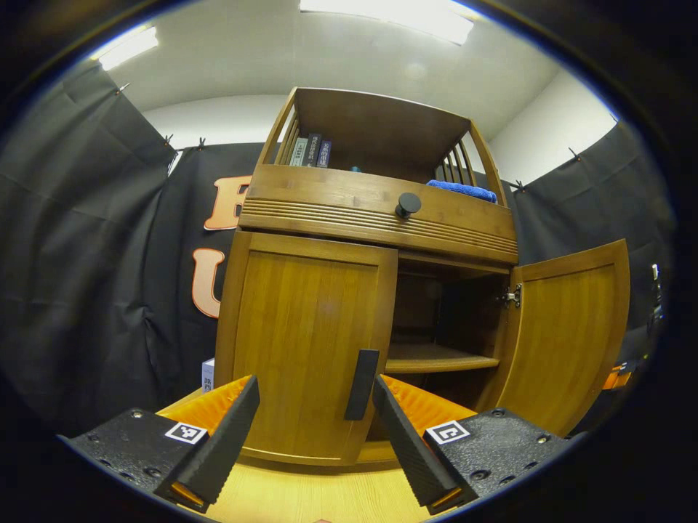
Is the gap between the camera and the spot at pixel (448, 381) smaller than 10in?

No.

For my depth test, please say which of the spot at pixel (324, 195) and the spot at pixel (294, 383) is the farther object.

From the camera's viewpoint, the farther of the spot at pixel (324, 195) and the spot at pixel (294, 383) is the spot at pixel (324, 195).

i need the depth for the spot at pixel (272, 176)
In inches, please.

The distance between the lens and the spot at pixel (272, 176) is 15.4in.

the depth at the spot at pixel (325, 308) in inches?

The estimated depth of the spot at pixel (325, 308) from the camera is 13.5in.

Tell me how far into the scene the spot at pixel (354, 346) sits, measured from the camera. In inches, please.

The scene depth at the spot at pixel (354, 346) is 13.2in.

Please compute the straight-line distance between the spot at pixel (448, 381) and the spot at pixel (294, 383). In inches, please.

The real-world distance between the spot at pixel (448, 381) and the spot at pixel (294, 383) is approximately 18.2in.

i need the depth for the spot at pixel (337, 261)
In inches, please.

Looking through the camera, the spot at pixel (337, 261) is about 14.1in away.

